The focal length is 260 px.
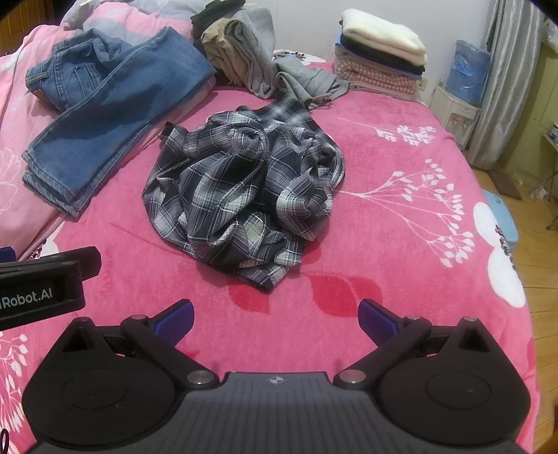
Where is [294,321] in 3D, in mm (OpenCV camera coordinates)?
(15, 78, 237)

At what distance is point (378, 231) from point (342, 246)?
0.054 meters

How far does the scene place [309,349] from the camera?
22.0cm

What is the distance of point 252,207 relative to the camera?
25.2 cm

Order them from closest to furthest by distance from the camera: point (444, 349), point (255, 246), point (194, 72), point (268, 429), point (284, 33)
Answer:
point (268, 429)
point (444, 349)
point (255, 246)
point (194, 72)
point (284, 33)

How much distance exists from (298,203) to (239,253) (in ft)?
0.238

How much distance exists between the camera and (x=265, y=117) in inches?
18.34

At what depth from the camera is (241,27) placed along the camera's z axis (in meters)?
0.416

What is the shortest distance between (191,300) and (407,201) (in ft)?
1.005

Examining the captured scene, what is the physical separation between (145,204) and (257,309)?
0.659 ft

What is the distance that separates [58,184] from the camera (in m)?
0.271

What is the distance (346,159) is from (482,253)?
254mm

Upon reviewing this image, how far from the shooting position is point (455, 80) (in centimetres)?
110.3

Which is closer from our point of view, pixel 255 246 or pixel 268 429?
pixel 268 429

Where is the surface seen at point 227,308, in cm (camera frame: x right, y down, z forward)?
(-5.0, 6.8, 24.6)

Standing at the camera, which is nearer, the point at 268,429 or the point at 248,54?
the point at 268,429

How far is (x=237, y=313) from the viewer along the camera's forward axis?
24.2cm

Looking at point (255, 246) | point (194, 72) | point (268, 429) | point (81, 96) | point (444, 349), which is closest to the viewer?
point (268, 429)

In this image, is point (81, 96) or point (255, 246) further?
point (81, 96)

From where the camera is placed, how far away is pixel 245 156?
228 millimetres

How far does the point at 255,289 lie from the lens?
25.7cm

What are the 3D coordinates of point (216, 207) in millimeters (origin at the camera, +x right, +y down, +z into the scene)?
(-55, -29, 226)

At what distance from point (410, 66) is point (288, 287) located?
2.096 feet
